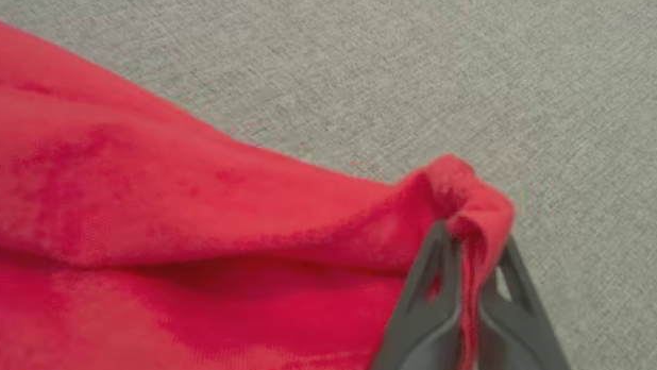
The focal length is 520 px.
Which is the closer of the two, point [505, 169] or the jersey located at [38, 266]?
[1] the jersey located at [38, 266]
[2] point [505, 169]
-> [1]
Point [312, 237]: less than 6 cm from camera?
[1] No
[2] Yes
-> [1]
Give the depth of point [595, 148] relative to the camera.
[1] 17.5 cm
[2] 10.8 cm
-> [1]
